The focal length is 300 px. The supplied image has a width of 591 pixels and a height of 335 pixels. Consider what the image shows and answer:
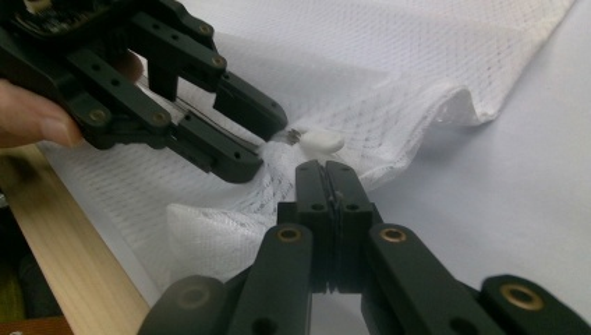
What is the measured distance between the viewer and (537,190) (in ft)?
0.535

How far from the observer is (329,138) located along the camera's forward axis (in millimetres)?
166

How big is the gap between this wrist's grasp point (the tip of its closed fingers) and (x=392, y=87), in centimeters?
8.1

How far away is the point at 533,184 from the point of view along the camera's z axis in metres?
0.165

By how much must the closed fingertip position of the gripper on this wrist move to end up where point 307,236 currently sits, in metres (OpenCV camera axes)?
(-0.006, 0.009, -0.042)

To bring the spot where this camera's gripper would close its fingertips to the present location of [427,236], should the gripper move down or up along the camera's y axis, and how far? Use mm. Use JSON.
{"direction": "down", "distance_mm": 30}

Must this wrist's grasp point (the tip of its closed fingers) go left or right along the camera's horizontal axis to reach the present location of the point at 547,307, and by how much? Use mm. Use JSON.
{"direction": "right", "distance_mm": 34}

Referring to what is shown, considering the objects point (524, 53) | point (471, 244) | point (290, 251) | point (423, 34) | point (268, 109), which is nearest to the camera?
point (290, 251)

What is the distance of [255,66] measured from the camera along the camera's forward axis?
21.0cm

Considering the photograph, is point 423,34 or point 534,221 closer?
point 534,221

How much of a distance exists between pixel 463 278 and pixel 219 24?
0.297m

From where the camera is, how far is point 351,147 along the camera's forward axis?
163 mm

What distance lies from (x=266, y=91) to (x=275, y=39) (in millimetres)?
93

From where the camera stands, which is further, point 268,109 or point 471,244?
point 268,109

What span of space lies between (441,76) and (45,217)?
301mm

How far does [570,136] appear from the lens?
0.576ft

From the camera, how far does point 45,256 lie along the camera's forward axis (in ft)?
0.646

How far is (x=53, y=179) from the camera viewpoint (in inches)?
9.28

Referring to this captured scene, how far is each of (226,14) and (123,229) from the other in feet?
0.767

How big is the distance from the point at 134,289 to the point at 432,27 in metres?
0.284

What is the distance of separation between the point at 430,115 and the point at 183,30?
0.448 ft

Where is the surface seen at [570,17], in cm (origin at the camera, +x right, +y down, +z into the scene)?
(20.9, -11.3, 22.8)

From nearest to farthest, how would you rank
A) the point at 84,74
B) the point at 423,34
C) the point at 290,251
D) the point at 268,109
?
the point at 290,251 → the point at 84,74 → the point at 268,109 → the point at 423,34

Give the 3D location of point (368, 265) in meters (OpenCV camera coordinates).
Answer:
(0.019, 0.025, 0.077)

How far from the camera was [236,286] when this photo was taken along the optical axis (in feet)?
0.193

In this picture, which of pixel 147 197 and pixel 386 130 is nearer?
pixel 386 130

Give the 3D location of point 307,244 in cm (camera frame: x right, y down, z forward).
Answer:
(0.3, 1.7, 6.7)
